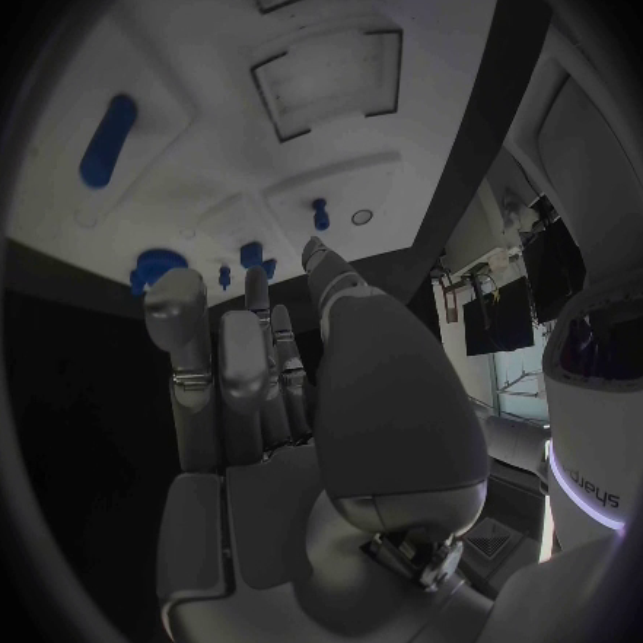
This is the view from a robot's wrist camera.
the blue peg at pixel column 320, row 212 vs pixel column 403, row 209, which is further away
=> It would be pixel column 403, row 209.
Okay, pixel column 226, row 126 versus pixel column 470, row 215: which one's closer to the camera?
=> That's pixel column 226, row 126.
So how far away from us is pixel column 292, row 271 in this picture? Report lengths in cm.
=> Roughly 27.8 centimetres.
